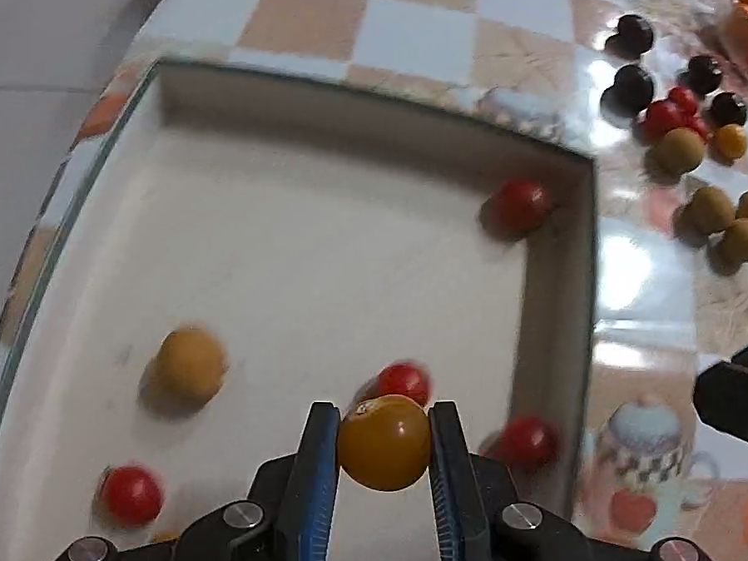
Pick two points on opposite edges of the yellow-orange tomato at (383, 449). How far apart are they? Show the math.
Real size ≈ 2.2 cm
Opposite edges: (383, 395), (383, 490)
Size in the image = 490 − 395 = 95 px
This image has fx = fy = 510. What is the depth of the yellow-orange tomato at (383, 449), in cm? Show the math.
Depth = focal length × real size ÷ size in the image = 510 × 2.2 ÷ 95 = 11.8 cm
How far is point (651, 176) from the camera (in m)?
0.26
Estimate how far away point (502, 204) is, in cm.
22.5
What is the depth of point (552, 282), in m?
0.23
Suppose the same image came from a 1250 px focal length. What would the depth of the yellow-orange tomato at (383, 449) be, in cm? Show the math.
Depth = focal length × real size ÷ size in the image = 1250 × 2.2 ÷ 95 = 28.9 cm
